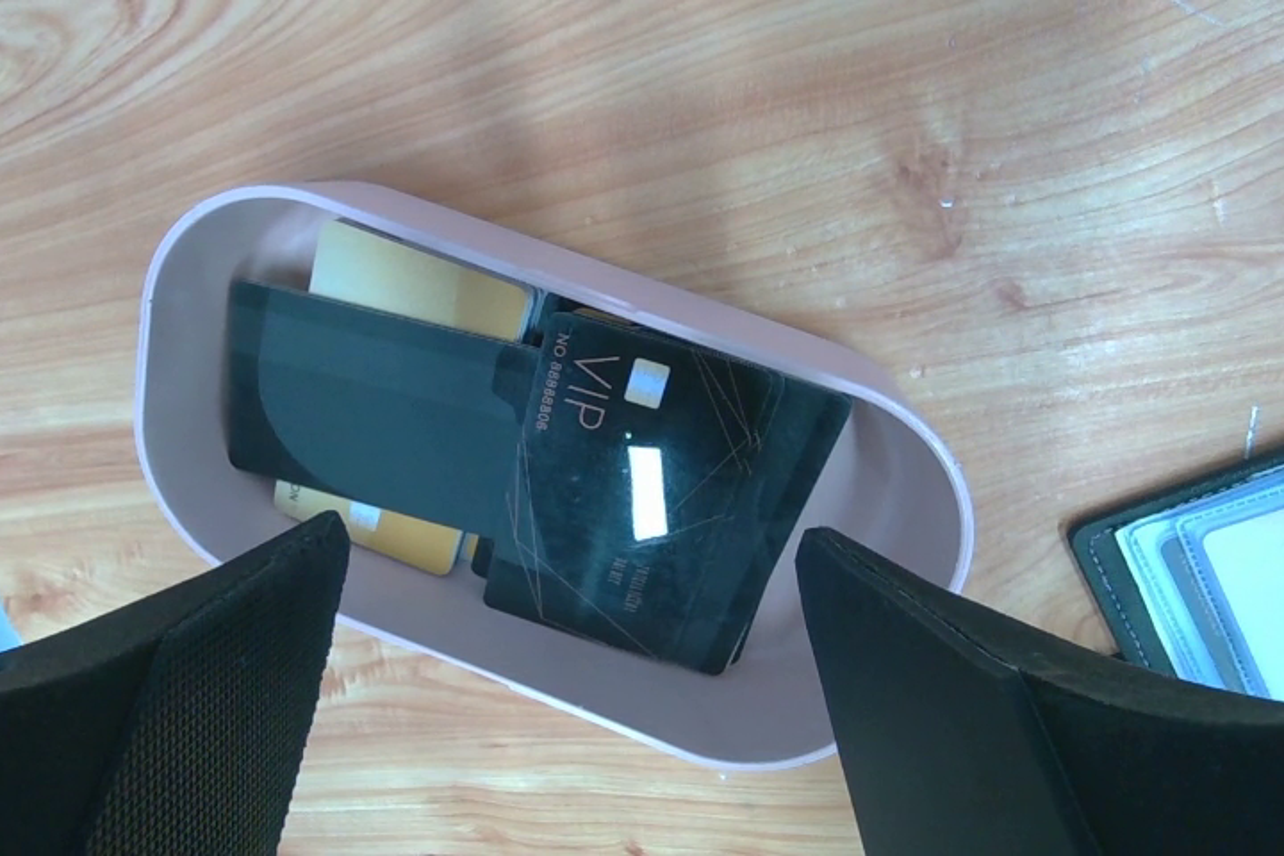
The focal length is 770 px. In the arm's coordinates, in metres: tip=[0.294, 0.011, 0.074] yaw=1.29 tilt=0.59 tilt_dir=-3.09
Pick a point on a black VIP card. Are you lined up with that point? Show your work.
Black VIP card: at (676, 437)
Spot straight below the gripper: (615, 455)
Offset right in the picture ≈ 0.015 m
Offset up in the picture ≈ 0.006 m
Picture right, in the arm's axes = (cos(yaw), sin(yaw)) = (cos(1.29), sin(1.29)) = (0.277, 0.961)
Picture up, in the arm's axes = (-sin(yaw), cos(yaw)) = (-0.961, 0.277)
Move = offset right × picture right + offset up × picture up = 0.015 × (0.277, 0.961) + 0.006 × (-0.961, 0.277) = (-0.002, 0.016) m
New position = tip + move = (0.294, 0.011) + (-0.002, 0.016) = (0.292, 0.027) m
Length of the move = √((-0.002)² + 0.016²) = 0.016 m
Lined up (within 0.02 m)? 0.016 < 0.02, so yes
